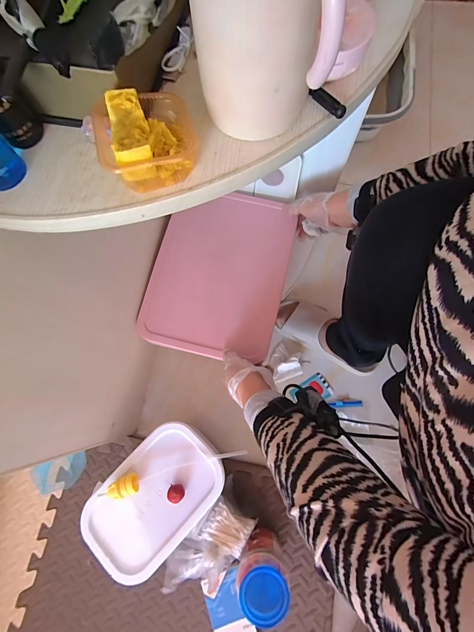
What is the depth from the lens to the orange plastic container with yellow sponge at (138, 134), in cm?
22.1
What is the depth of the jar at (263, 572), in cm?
53.5
